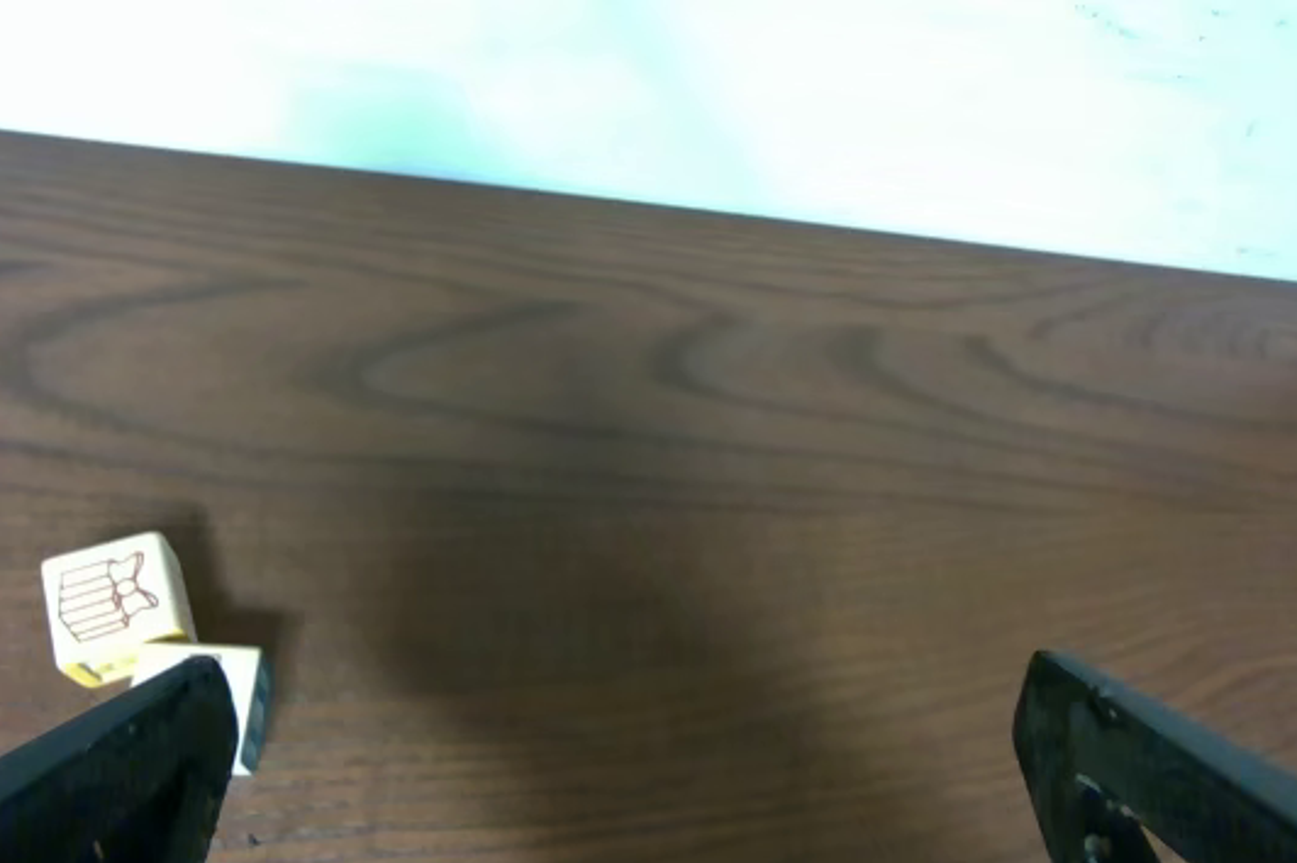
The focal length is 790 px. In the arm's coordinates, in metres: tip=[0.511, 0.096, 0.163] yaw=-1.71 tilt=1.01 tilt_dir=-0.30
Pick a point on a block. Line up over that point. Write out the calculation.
Block: pixel (115, 596)
Where the gripper would land: (473, 847)
Error right in the image ~ -0.107 m
Error up in the image ~ 0.056 m
Image right, in the arm's axes = (cos(yaw), sin(yaw)) = (cos(-1.71), sin(-1.71)) = (-0.139, -0.990)
Image up, in the arm's axes = (-sin(yaw), cos(yaw)) = (0.990, -0.139)
Move = error right * image right + error up * image up = -0.107 * (-0.139, -0.990) + 0.056 * (0.990, -0.139) = (0.070, 0.098) m
Target = tip + move = (0.511, 0.096) + (0.070, 0.098) = (0.581, 0.194) m
Distance to move = sqrt(0.070**2 + 0.098**2) = 0.120 m
Lined up to begin with (within 0.02 m)? 0.120 >= 0.02, so no
